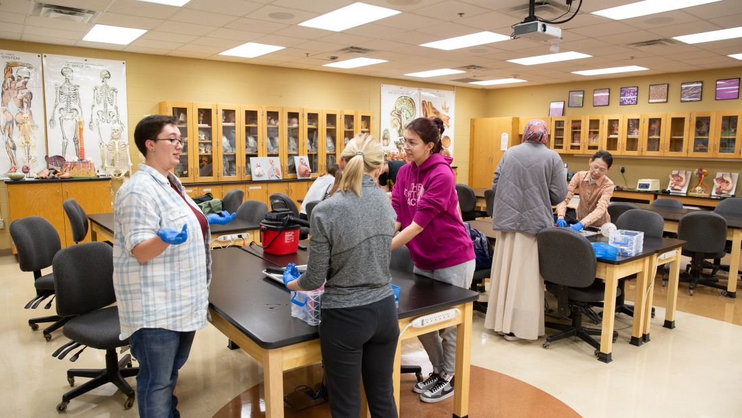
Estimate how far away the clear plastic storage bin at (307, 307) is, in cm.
205.1
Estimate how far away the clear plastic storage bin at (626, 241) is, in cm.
368.6
